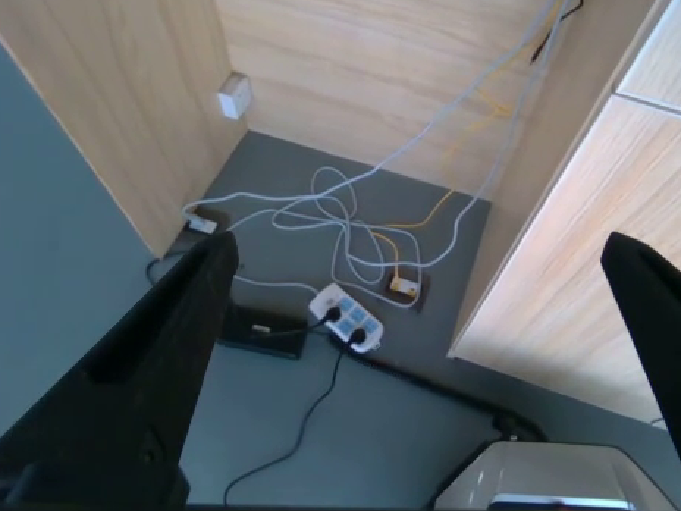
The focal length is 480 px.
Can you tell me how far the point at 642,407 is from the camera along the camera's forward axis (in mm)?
944

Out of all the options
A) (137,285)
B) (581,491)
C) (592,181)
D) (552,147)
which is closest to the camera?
(592,181)

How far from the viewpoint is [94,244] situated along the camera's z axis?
1201mm

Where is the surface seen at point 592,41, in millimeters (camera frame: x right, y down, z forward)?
(304, -258, 560)

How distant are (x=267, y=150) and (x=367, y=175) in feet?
0.904

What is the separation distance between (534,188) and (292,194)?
0.737 metres

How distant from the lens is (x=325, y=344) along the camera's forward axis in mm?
1095

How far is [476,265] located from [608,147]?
629 millimetres

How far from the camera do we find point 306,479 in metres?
0.970

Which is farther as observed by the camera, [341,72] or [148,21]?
[341,72]

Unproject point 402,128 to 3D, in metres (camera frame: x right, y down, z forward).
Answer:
(0.153, -0.305, 1.158)

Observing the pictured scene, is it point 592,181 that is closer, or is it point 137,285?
point 592,181

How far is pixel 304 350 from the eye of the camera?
1090mm

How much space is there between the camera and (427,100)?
1069 mm

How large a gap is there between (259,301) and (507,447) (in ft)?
2.008

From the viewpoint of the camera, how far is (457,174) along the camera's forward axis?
120.9 centimetres

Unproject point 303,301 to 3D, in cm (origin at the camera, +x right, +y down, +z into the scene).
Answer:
(-8.2, 10.5, 113.0)

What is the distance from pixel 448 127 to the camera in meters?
1.106

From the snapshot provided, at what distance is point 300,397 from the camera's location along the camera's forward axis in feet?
3.424

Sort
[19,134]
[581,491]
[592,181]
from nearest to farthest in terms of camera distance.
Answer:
[592,181], [581,491], [19,134]

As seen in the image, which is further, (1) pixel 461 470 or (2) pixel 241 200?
(2) pixel 241 200

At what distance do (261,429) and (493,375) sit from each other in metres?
0.517

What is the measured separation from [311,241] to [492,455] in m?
0.626
